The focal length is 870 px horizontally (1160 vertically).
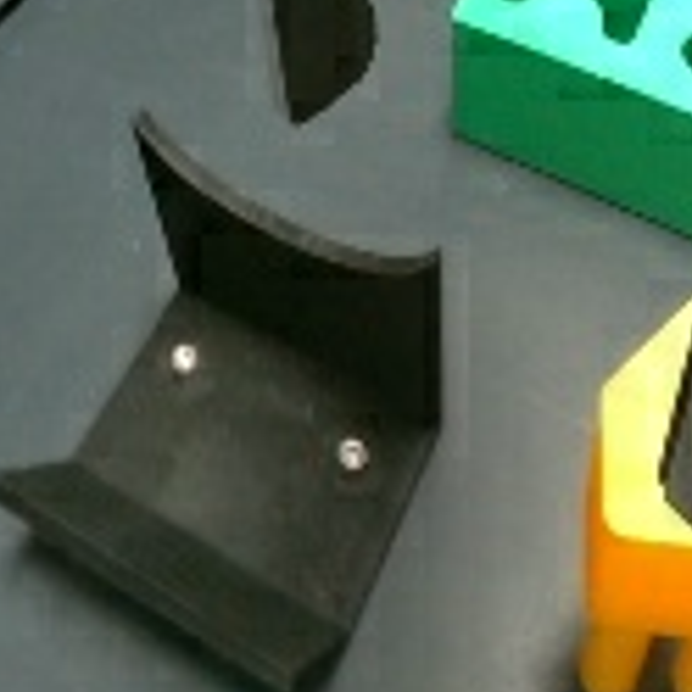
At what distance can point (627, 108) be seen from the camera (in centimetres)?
34.8

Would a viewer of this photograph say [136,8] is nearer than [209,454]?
No

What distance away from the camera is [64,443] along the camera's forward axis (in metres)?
0.351

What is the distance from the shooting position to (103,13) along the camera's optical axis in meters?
0.475

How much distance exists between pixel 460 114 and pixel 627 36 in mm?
85

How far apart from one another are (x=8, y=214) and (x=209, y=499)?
0.158 meters

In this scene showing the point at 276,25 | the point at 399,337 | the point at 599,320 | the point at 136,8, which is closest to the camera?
the point at 276,25

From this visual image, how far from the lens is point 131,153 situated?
42.4cm

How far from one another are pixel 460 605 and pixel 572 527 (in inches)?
1.87

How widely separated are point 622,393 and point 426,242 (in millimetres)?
175

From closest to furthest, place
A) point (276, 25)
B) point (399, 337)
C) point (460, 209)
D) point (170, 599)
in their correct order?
point (276, 25)
point (170, 599)
point (399, 337)
point (460, 209)

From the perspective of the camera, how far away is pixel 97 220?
0.406 meters

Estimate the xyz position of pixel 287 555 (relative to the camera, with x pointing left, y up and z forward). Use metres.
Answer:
(0.020, -0.056, 0.311)

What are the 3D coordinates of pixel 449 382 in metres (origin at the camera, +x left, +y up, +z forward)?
(-0.042, -0.011, 0.346)

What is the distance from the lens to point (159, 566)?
0.942ft

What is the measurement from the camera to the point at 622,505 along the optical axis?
0.658 ft

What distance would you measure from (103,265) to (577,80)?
0.210 metres

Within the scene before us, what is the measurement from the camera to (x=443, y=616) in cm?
30.0

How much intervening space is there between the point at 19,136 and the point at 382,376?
21.6 cm

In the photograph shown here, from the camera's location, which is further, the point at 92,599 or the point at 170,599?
the point at 92,599

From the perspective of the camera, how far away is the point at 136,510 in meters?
0.319

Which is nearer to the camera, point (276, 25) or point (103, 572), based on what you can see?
point (276, 25)

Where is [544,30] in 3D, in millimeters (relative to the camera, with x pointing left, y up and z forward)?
(-83, 99, 363)
